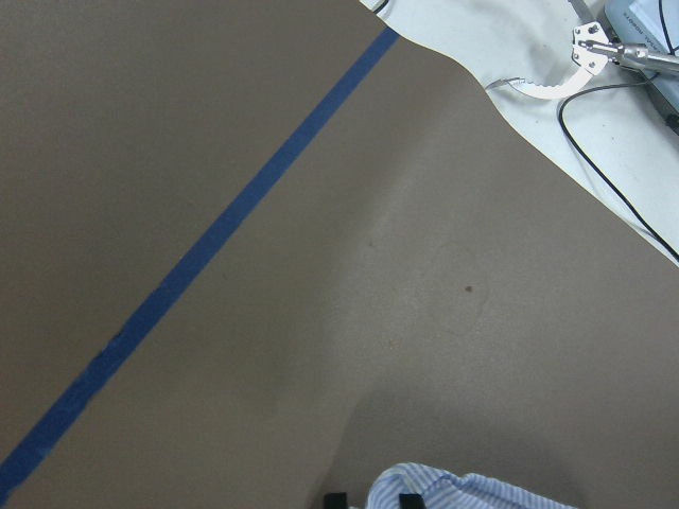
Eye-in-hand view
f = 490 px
Q1. camera to pixel 38,119 distance pls
Give it in centimetres.
A1. 21.5

Q2. camera to pixel 202,472 distance pls
Give it in centimetres.
A2. 19.5

Q3. camera to pixel 203,118 distance pls
Give it in centimetres.
A3. 24.3

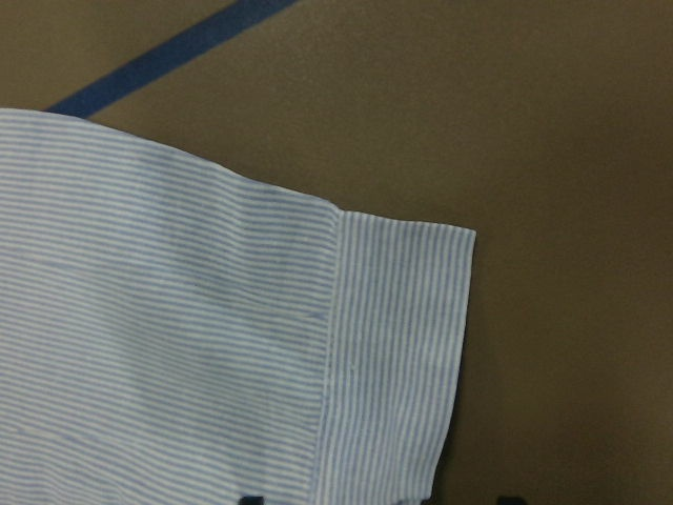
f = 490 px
Q4. camera to pixel 496,482 distance pls
Give it in centimetres.
A4. 16.4

Q5. camera to pixel 430,247 distance pls
Give it in centimetres.
A5. 15.8

Q6. camera to pixel 463,335 distance pls
Give it in centimetres.
A6. 15.8

